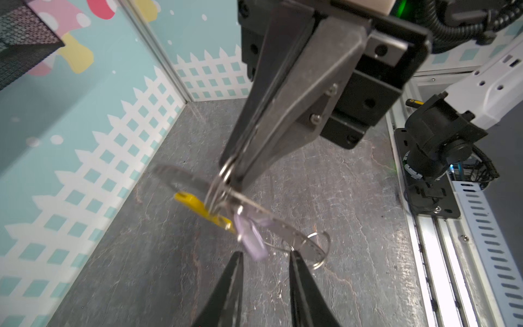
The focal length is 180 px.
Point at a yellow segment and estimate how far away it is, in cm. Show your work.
Position in the image: (79, 56)
Opposite edges: (66, 60), (81, 45)
Apparent span = √((81 − 66)² + (60 − 45)²) = 21 px
Actual span ≈ 5.4 cm
Distance = focal length × actual span / apparent span = 180 × 5.4 / 21 = 46.3 cm
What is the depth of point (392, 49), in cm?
8.8
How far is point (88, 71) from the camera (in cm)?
48.2
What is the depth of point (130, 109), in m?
0.586
